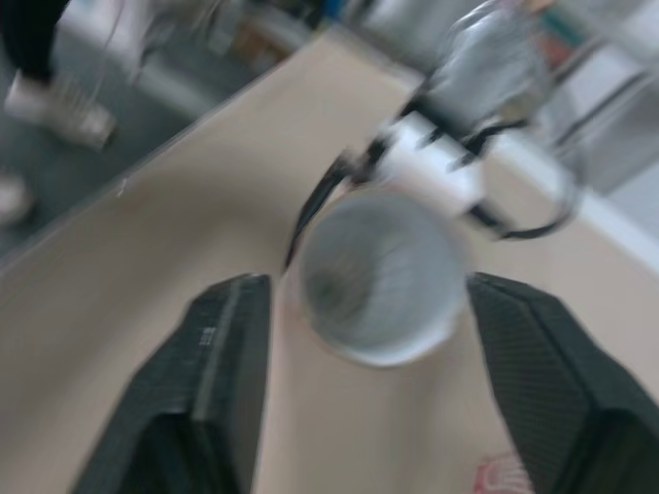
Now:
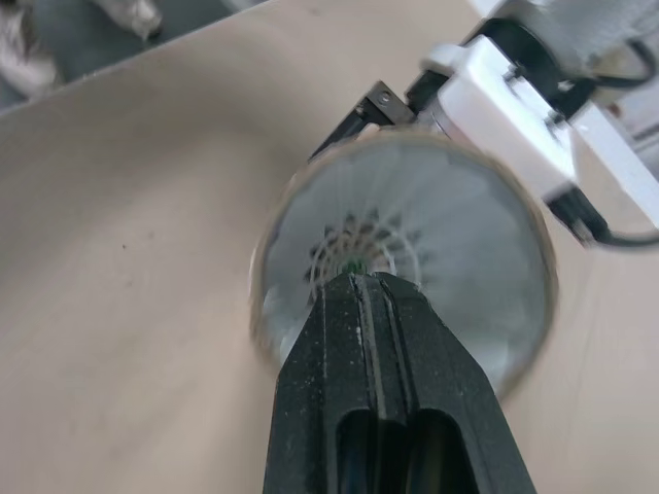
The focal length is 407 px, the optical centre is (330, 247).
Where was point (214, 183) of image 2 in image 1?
[224, 254]
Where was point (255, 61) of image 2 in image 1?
[231, 154]
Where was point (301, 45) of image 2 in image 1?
[262, 135]
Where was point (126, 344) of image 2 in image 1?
hidden
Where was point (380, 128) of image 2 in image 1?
[344, 188]
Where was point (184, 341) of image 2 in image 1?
hidden
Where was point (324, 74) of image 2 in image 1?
[285, 153]
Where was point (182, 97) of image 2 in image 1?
[185, 194]
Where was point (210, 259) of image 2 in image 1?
hidden
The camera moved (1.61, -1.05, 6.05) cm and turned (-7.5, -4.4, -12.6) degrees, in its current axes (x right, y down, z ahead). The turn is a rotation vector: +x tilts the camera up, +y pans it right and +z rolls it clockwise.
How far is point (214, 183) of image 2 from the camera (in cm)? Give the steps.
Match in image 1: (224, 254)
Lens distortion: small
Corrected for the turn = (224, 254) rotated by (7.5, 4.4, 12.6) degrees = (263, 181)
Shift in x = 263 - 214 = 49 px
Pixels from centre = 263 - 330 = -67 px
Depth = (focal length × move right - pixels from centre × move ahead) / shift = (407 × 1.61 - (-67) × 6.05) / 49 = (655.27 - (-405.35)) / 49 = 1060.62 / 49 = 21.6 cm
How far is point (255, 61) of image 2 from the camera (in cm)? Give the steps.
Match in image 1: (231, 154)
Lens distortion: small
Corrected for the turn = (231, 154) rotated by (7.5, 4.4, 12.6) degrees = (289, 81)
Shift in x = 289 - 255 = 34 px
Pixels from centre = 289 - 330 = -41 px
Depth = (focal length × move right - pixels from centre × move ahead) / shift = (407 × 1.61 - (-41) × 6.05) / 34 = (655.27 - (-248.05)) / 34 = 903.32 / 34 = 26.6 cm
